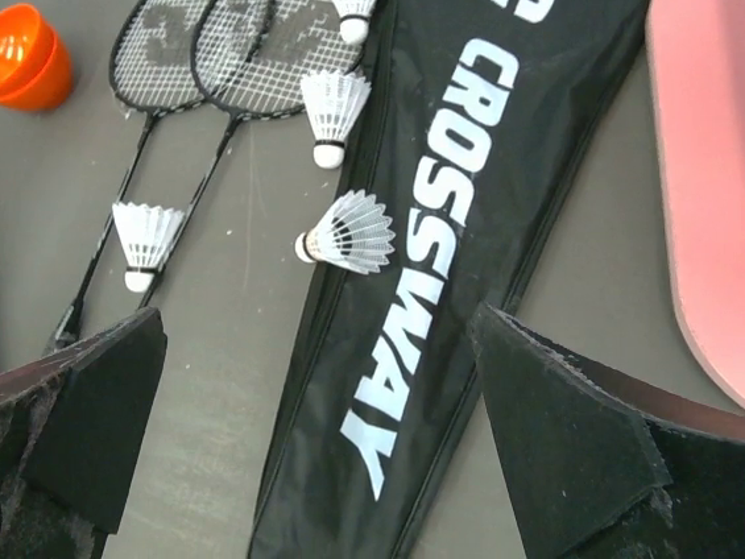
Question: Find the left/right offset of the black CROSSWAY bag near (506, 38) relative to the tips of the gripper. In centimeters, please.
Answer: right: 15.6 cm

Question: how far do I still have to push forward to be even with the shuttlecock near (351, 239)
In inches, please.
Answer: 7.1 in

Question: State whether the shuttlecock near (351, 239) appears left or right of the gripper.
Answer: right

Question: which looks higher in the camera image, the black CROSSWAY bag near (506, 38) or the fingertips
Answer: the black CROSSWAY bag near (506, 38)

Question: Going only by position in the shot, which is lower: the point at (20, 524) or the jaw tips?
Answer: the point at (20, 524)

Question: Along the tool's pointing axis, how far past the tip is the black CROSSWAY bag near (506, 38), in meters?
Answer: 0.343 m

